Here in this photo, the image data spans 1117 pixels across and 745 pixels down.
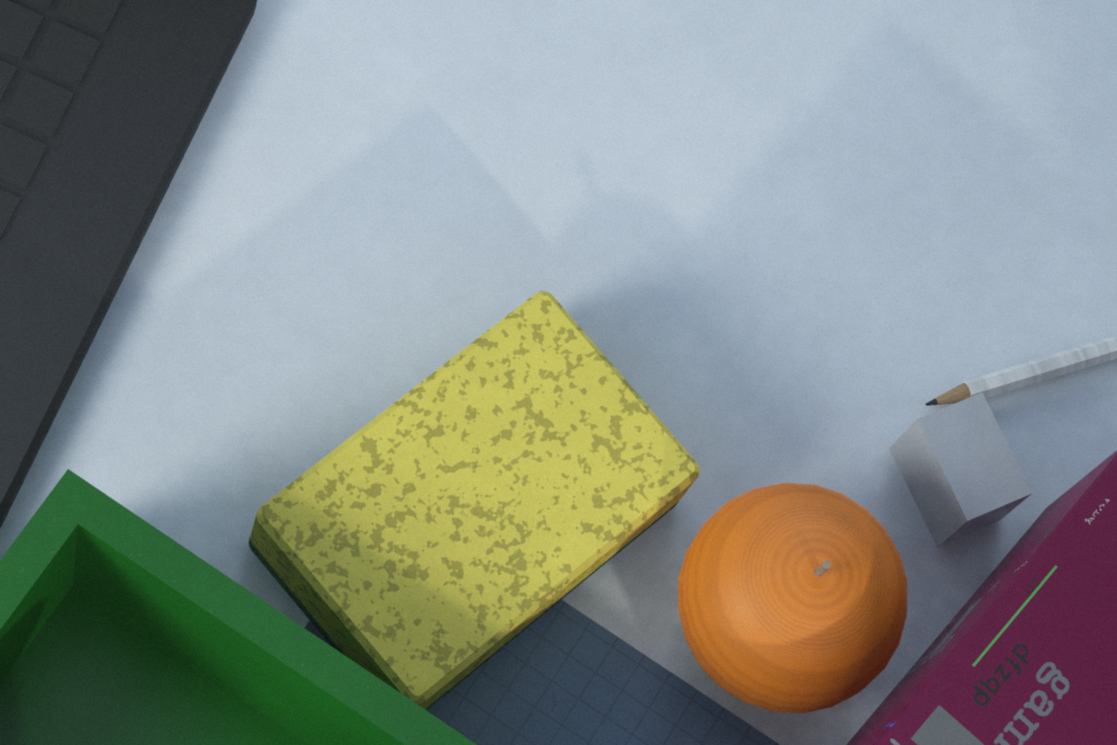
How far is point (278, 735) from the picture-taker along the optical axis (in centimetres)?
91.4

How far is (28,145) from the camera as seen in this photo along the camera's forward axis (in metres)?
0.945

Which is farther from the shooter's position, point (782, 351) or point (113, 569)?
point (782, 351)

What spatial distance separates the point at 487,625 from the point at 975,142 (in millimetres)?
242

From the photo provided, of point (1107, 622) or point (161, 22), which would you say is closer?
point (1107, 622)

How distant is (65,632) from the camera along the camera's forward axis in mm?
913

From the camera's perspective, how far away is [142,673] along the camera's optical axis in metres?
0.913

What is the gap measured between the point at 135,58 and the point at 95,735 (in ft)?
0.687

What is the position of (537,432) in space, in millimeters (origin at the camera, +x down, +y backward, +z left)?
(18, -921, 6)

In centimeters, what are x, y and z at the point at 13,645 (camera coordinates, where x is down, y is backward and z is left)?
(7.7, -87.9, 15.4)

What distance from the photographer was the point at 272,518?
35.42 inches

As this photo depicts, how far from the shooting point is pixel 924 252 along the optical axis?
99.8cm

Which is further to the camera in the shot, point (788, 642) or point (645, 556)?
point (645, 556)

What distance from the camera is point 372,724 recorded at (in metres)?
0.848

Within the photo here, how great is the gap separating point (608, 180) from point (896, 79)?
0.341 feet

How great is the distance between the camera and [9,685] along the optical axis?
90.5 centimetres

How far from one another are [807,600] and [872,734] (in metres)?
0.043
